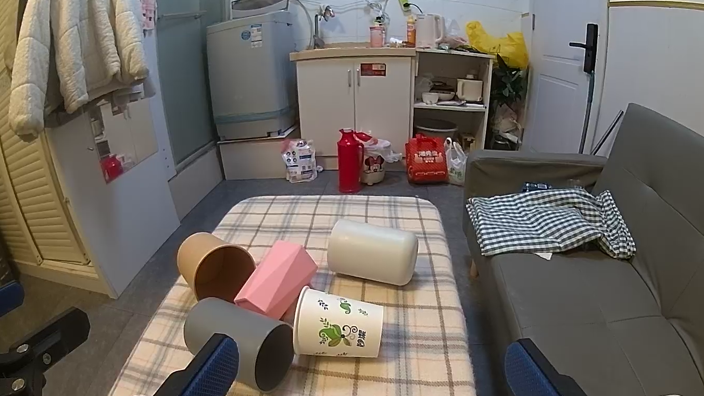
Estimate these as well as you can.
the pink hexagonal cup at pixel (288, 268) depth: 356 millimetres.
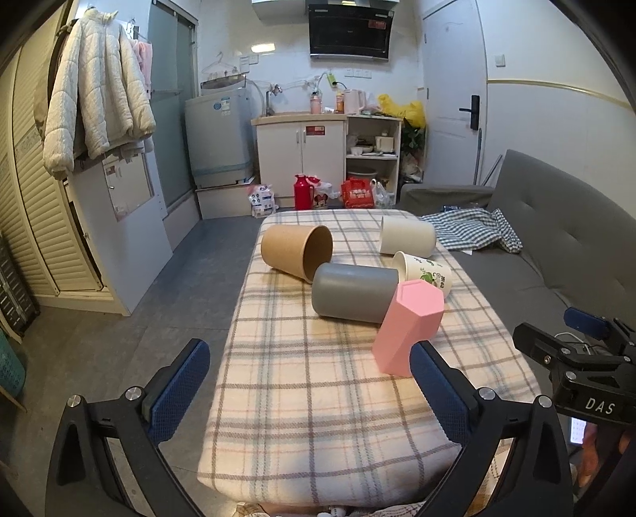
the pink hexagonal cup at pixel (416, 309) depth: 198 millimetres.
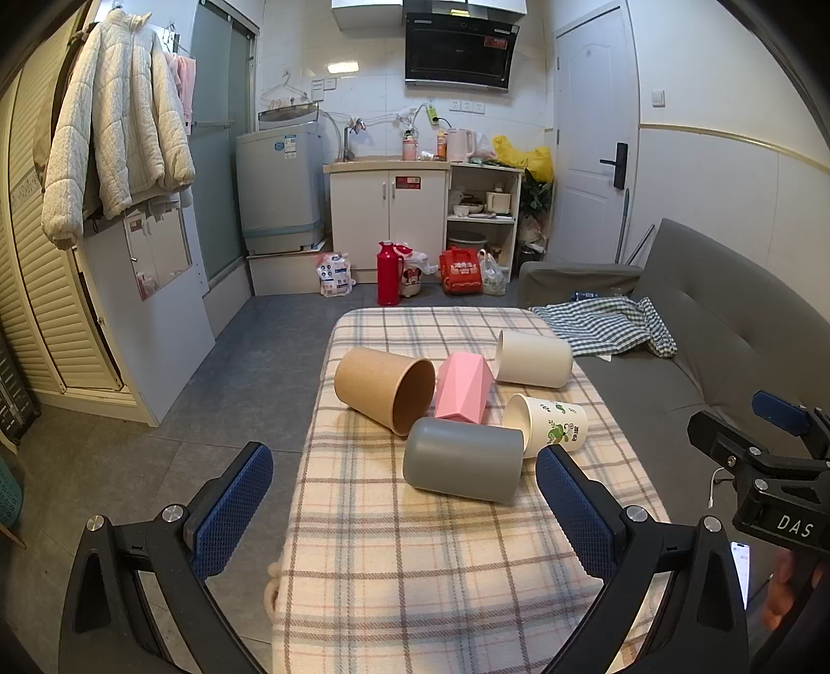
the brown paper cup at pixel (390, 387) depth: 318 millimetres.
